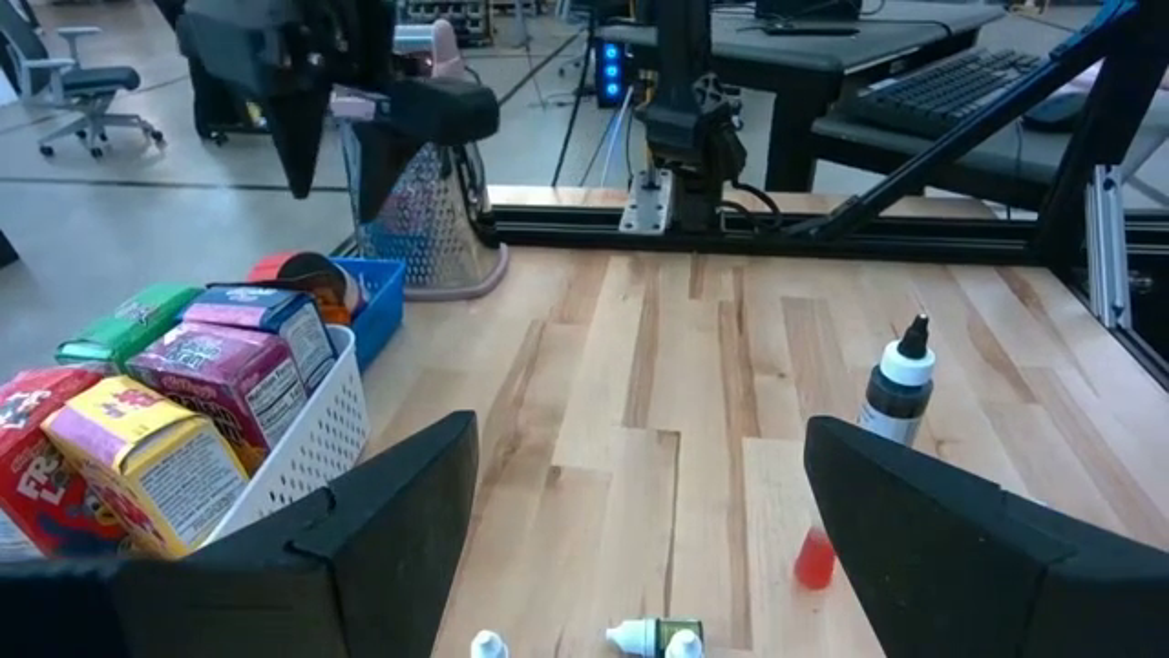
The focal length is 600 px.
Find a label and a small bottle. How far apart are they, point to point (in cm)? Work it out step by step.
Label: at (192, 485), depth ≈ 26.8 cm
Small bottle: at (899, 390), depth ≈ 34.6 cm
Difference in the image plane ≈ 36.5 cm
Depth difference = 34.6 - 26.8 = 7.8 cm
Distance = √(difference in the image plane² + depth difference²) = √(36.5² + 7.8²) = 37.3 cm
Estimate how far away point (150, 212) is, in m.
2.95
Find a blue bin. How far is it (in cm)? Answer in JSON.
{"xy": [379, 275], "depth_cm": 54.9}
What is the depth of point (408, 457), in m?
0.09
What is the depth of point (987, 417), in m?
0.43
